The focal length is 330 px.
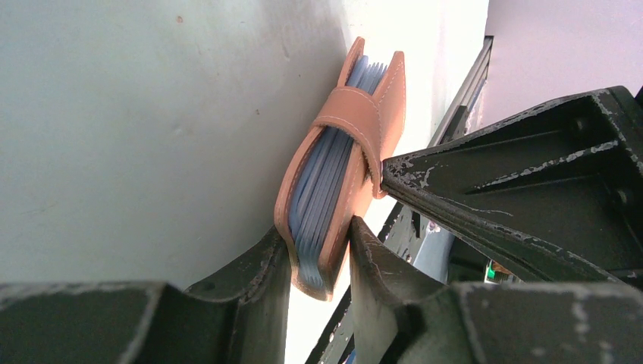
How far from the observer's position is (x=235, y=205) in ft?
0.40

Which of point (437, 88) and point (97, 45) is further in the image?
point (437, 88)

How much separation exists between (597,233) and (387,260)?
7.0 centimetres

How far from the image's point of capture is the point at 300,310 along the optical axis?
0.19 meters

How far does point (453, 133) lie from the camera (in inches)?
16.06

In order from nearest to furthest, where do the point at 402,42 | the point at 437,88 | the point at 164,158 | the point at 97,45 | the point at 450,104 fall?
the point at 97,45
the point at 164,158
the point at 402,42
the point at 437,88
the point at 450,104

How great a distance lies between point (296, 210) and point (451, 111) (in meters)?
0.36

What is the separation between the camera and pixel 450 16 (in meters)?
0.32

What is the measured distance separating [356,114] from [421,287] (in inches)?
2.82

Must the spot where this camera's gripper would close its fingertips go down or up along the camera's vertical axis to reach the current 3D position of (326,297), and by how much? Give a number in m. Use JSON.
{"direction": "down", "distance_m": 0.031}

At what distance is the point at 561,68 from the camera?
1.809ft

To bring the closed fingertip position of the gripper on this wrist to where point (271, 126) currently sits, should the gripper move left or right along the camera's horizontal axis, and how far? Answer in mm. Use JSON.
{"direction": "left", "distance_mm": 19}

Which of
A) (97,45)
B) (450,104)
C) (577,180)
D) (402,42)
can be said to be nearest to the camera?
(97,45)

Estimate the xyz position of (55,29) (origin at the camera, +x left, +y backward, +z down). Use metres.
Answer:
(0.055, -0.066, -0.031)

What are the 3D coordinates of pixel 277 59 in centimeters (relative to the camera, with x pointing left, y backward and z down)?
(1.7, -12.3, -4.7)

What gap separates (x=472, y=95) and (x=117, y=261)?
543mm

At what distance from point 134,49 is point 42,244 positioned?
5.0 centimetres

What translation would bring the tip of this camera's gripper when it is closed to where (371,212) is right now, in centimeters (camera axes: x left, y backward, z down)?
(-3.8, -9.9, 0.5)

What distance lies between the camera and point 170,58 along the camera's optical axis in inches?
3.44

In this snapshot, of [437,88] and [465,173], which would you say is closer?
[465,173]

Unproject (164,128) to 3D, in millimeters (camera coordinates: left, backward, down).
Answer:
(44, -91, -15)

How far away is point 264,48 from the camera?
11.6 centimetres

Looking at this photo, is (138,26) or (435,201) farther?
(435,201)

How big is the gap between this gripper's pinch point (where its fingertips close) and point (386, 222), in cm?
15.0

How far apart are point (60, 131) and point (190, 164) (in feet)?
0.12

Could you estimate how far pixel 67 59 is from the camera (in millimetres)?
68

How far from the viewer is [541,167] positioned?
0.11 metres
